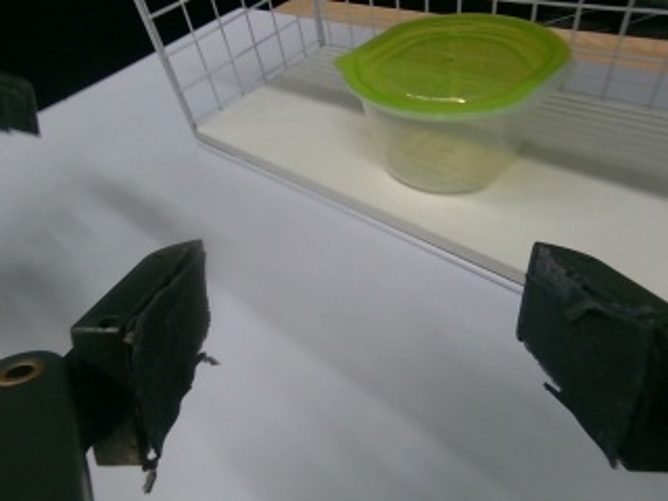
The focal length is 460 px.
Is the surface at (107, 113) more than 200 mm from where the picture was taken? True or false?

True

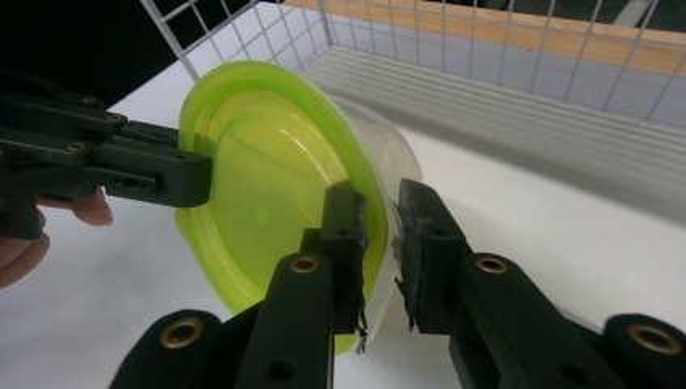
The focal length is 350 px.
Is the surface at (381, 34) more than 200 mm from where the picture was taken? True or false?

True

